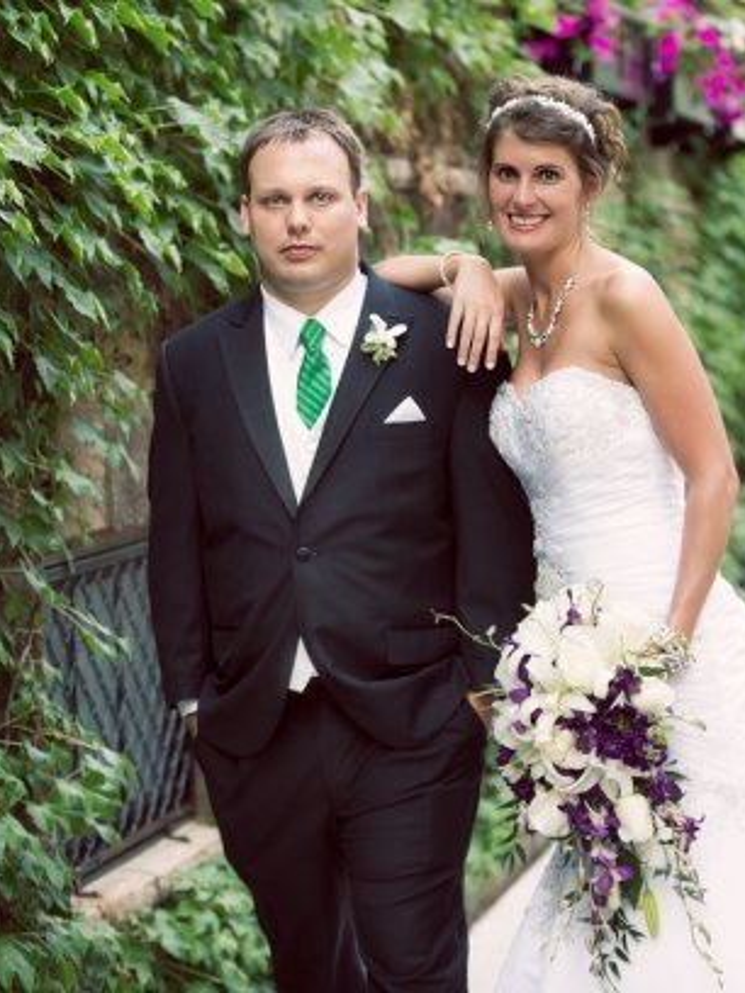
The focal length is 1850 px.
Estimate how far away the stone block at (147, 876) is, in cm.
481.8
